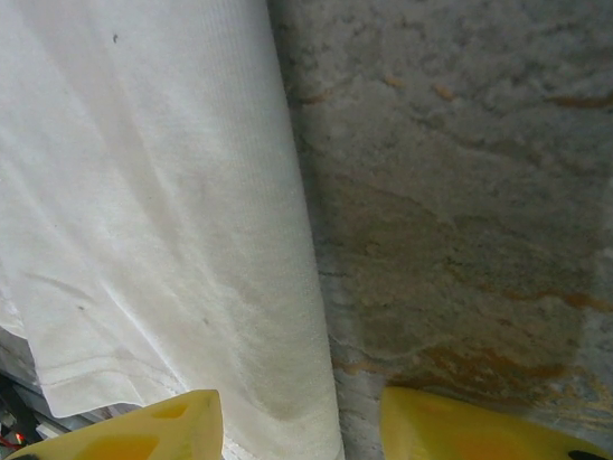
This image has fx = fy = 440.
depth of the spot at pixel (565, 416)
[m] A rough figure will do. Answer in a sentence.
=> Relative to the camera, the spot at pixel (565, 416) sits at a depth of 0.07 metres.
So is the spot at pixel (153, 396) further from the camera than 0.32 metres, would you say? Write 1 for yes and 0 for no.
=> 0
Assess if the spot at pixel (290, 422) is at a larger distance from the camera than the spot at pixel (8, 231). Write 1 for yes and 0 for no.
=> 0
How far back from the lens is the spot at pixel (302, 202), in m? A rough figure will do. Answer in a sentence.
=> From the viewpoint of this photo, the spot at pixel (302, 202) is 0.08 metres away.
Estimate the camera's range to the spot at pixel (388, 331). [m] A rough figure will do. Answer in a sentence.
=> The spot at pixel (388, 331) lies at roughly 0.08 metres from the camera.
How far is the spot at pixel (261, 313) from me, looking through this camera, in m? A rough figure will do. Answer in a sentence.
=> From the look of it, the spot at pixel (261, 313) is 0.08 metres from the camera.
